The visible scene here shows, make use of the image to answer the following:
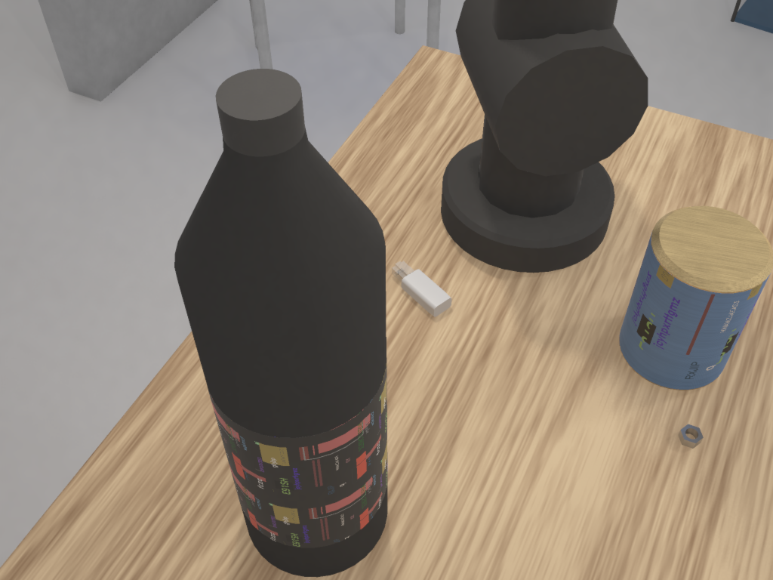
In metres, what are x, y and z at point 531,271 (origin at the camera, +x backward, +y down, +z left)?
(-0.659, -0.014, -0.111)

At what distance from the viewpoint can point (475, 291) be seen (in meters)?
0.653

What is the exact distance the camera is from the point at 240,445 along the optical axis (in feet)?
1.349

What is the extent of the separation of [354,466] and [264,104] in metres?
0.203

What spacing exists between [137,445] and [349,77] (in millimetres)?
1780

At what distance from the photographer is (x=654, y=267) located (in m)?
0.536

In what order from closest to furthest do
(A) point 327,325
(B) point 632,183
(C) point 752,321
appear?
(A) point 327,325 → (C) point 752,321 → (B) point 632,183

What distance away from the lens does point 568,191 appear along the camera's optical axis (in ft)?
2.125

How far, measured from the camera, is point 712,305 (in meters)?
0.521

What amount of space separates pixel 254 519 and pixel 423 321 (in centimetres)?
21.3

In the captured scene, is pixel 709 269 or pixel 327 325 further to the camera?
pixel 709 269

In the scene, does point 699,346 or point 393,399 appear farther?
point 393,399

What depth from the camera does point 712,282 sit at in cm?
51.2

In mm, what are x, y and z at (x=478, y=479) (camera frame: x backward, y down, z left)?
(-549, 120, -58)

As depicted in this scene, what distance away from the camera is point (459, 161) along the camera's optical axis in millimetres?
698

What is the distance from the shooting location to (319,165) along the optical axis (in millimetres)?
326

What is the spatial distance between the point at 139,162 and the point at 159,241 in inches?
10.67
